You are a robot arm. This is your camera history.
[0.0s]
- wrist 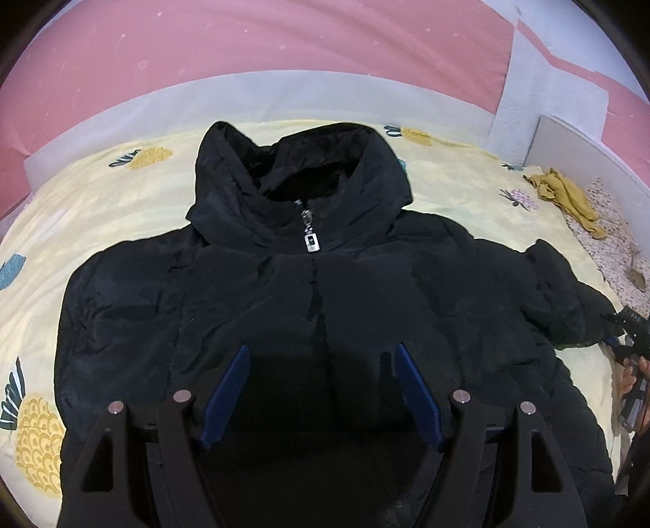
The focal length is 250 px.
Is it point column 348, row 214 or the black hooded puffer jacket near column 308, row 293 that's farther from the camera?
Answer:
point column 348, row 214
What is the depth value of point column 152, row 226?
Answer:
28.5cm
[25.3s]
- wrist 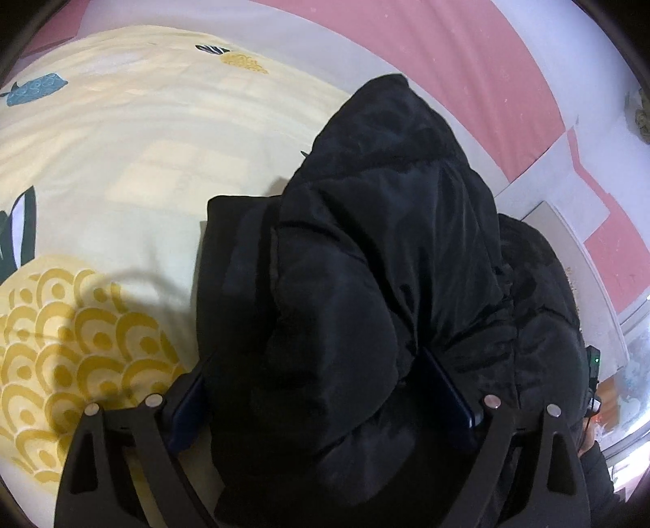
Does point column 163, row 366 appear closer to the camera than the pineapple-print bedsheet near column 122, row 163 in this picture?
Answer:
yes
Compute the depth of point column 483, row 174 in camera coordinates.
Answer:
76.8cm
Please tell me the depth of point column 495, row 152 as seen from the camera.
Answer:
67.3cm
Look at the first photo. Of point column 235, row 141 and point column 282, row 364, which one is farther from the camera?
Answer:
point column 235, row 141
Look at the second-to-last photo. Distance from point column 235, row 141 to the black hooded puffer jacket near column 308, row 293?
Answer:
26.5cm
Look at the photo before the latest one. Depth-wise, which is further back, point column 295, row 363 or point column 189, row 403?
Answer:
point column 295, row 363
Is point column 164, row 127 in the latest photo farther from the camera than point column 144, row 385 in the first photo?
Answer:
yes
